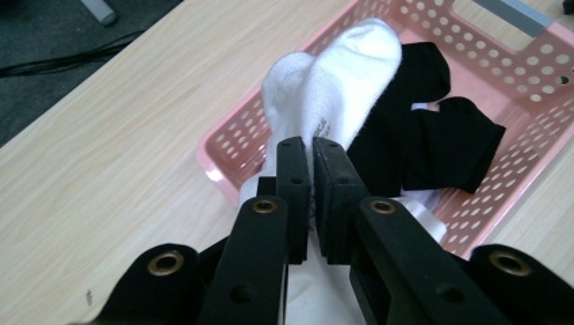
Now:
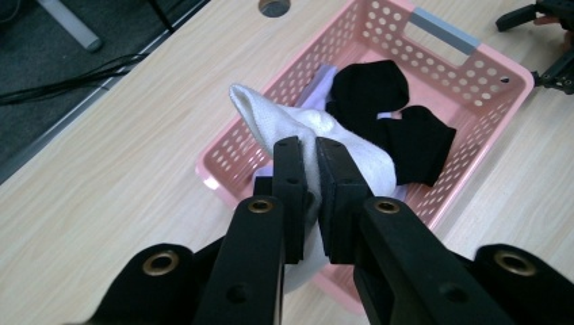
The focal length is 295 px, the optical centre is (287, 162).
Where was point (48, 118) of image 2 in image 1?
[59, 91]
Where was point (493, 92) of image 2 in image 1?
[559, 85]
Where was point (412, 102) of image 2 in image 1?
[453, 92]
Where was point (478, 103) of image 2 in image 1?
[535, 98]
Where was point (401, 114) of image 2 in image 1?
[439, 106]
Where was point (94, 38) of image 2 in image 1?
[109, 11]
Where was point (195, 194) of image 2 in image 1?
[196, 182]
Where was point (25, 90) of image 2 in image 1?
[38, 61]
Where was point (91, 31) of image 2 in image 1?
[106, 4]
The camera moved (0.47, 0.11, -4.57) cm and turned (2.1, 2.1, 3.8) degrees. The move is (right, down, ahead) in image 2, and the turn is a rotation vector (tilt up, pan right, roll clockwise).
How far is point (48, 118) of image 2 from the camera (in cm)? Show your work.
Match in image 1: (59, 91)
Lens distortion: small
Without the rotation = (59, 91) rotated by (-2.1, -2.1, -3.8) degrees = (39, 116)
Disparity in x = 39 - 48 = -9 px, too small to triangulate
Depth by eye: about 113.4 cm
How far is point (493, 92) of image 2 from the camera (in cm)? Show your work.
Match in image 1: (559, 85)
Lens distortion: small
Without the rotation = (559, 85) rotated by (-2.1, -2.1, -3.8) degrees = (532, 82)
Disparity in x = 532 - 493 = 39 px
Pixels from centre = 532 - 287 = 245 px
Depth = (focal length * move right - pixels from centre * move ahead) / disparity = (295 * 0.47 - 245 * (-4.57)) / 39 = (138.65 - (-1119.65)) / 39 = 1258.3 / 39 = 32.3 cm
